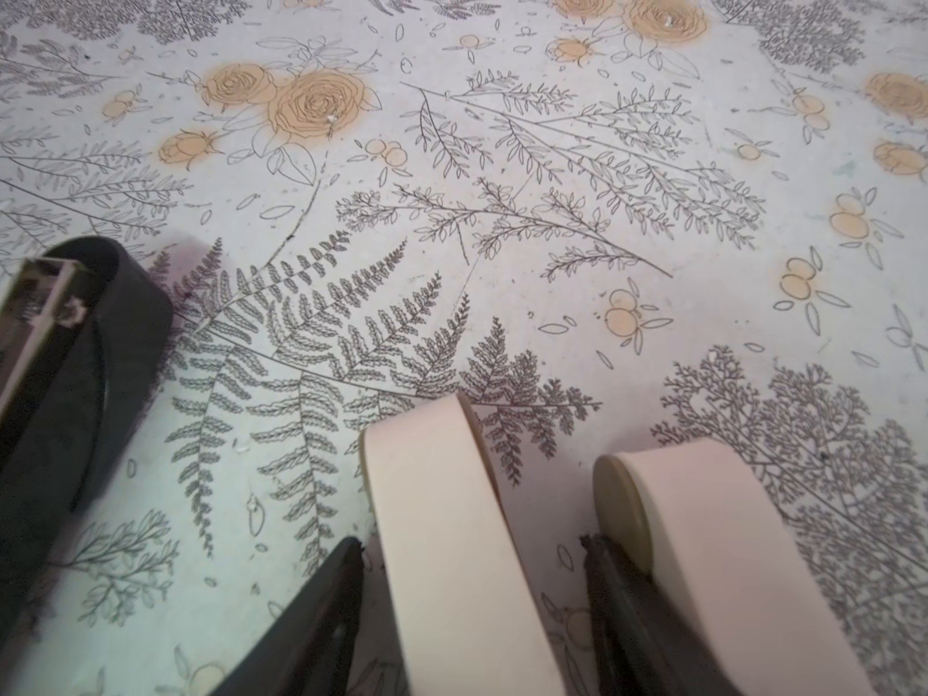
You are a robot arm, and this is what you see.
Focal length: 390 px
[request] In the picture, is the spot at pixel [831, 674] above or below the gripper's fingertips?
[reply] below
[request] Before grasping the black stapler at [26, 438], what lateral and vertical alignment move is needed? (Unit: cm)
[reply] 10.0 centimetres to the left / 2.9 centimetres up
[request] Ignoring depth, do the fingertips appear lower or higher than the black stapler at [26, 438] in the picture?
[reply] lower
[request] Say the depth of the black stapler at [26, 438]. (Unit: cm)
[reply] approximately 8.8 centimetres
